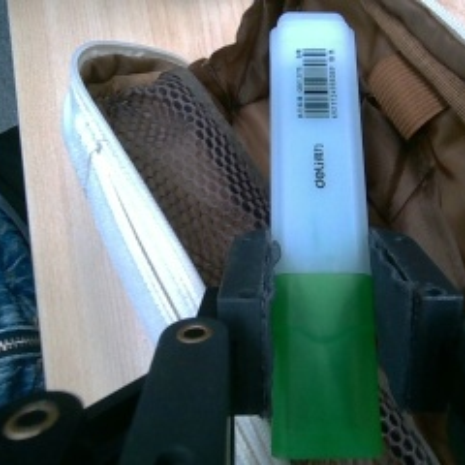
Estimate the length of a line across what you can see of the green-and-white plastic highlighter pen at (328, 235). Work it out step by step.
Physical size ≈ 2.1 cm
Edges: (274, 237), (367, 234)
Size in pixels = √((367 - 274)² + (237 - 234)²) = 93 px
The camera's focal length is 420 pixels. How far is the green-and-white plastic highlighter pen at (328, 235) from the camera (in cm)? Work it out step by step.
Distance from the camera = focal length × physical size / size in pixels = 420 × 2.1 / 93 = 9.5 cm
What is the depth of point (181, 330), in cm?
6.7
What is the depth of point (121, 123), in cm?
14.8
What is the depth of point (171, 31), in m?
0.246
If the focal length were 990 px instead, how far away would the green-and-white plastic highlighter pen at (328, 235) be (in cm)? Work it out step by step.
Distance from the camera = focal length × physical size / size in pixels = 990 × 2.1 / 93 = 22.4 cm
